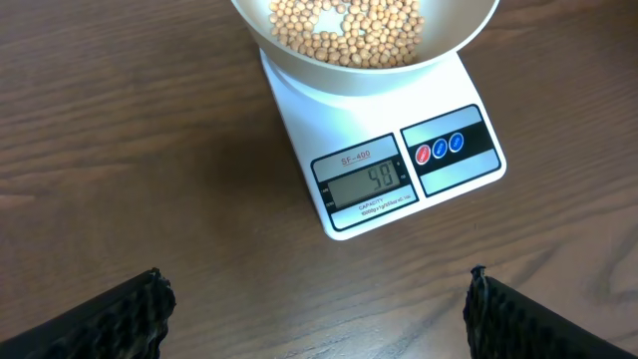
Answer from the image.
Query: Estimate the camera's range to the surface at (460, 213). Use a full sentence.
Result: The surface at (460, 213) sits 25 centimetres from the camera.
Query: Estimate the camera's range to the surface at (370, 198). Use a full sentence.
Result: The surface at (370, 198) sits 24 centimetres from the camera.
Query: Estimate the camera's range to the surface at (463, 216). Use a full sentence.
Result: The surface at (463, 216) sits 25 centimetres from the camera.
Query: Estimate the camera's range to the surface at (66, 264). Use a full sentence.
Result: The surface at (66, 264) sits 23 centimetres from the camera.
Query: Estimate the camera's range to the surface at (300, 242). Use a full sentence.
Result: The surface at (300, 242) sits 24 centimetres from the camera.
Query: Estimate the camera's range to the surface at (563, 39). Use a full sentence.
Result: The surface at (563, 39) sits 30 centimetres from the camera.
